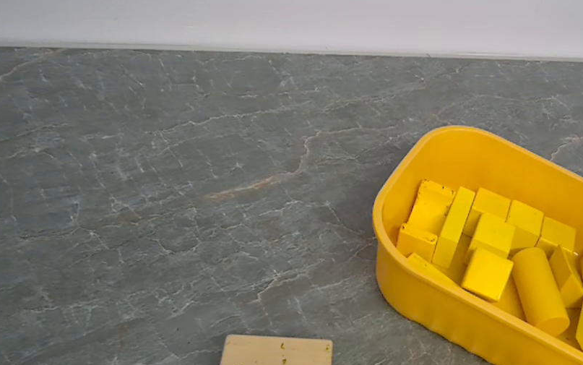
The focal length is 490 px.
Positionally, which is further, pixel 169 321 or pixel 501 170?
pixel 501 170

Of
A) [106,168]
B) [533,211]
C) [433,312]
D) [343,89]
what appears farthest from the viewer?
[343,89]

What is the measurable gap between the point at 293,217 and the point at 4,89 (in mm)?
252

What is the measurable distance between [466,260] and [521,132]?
214 mm

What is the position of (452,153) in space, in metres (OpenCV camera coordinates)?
(0.133, -0.024, 0.391)

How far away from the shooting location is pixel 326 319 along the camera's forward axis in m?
0.34

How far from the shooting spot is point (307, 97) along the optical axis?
513 millimetres

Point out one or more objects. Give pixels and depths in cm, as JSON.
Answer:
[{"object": "yellow-orange tub", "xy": [498, 345], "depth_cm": 28.0}]

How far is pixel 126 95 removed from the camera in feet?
1.62

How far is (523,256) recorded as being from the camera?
343 mm

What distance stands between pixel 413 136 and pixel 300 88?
122 millimetres

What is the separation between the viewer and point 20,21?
1.795 feet

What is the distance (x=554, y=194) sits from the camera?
14.29 inches

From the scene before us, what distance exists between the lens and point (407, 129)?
1.599 ft

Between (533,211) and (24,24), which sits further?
(24,24)

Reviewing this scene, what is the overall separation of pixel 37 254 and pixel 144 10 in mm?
264

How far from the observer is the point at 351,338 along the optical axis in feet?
1.07

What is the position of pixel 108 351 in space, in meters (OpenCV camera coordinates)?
(-0.101, 0.095, 0.324)
